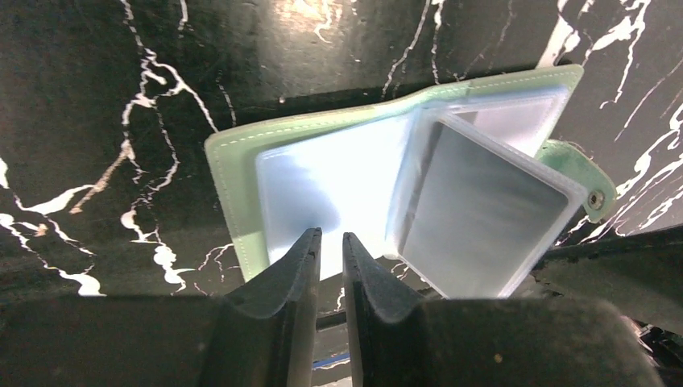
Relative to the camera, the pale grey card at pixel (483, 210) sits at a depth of 13.2 cm.
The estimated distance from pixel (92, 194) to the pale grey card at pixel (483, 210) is 14.0 cm.
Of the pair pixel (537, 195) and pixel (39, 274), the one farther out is pixel (39, 274).
